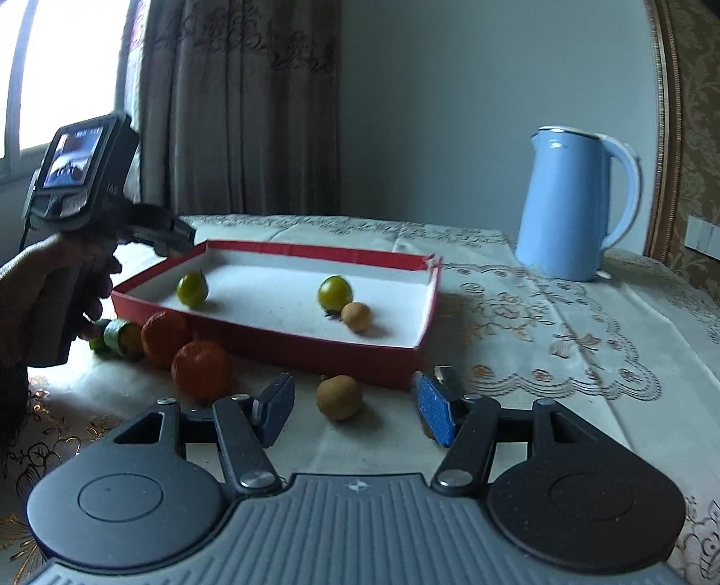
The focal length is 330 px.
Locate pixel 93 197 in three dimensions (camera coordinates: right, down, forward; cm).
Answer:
(-17.2, -6.7, 16.1)

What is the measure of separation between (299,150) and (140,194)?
2.189ft

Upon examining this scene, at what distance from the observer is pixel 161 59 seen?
644 millimetres

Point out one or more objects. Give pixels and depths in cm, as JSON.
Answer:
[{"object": "blue kettle", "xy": [572, 203], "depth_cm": 40.4}, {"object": "brown round fruit", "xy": [339, 397], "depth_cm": 19.1}, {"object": "small brown fruit", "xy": [357, 316], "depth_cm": 28.6}]

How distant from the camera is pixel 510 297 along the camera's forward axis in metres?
0.372

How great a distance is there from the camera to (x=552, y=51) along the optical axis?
74.4 centimetres

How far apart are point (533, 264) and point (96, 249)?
54.1 centimetres

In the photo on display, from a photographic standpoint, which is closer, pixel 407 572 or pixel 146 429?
pixel 407 572

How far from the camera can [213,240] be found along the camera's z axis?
43.8cm

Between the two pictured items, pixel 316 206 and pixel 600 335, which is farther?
pixel 316 206

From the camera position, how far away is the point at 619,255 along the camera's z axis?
23.42 inches

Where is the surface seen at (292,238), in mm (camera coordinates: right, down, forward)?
(-111, -104, 559)

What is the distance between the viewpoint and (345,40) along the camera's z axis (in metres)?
1.127

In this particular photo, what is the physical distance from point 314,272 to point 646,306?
0.477 m

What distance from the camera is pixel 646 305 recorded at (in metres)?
0.358

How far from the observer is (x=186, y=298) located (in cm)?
31.2

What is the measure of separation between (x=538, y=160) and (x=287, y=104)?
3.409ft

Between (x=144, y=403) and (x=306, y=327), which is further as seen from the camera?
(x=306, y=327)
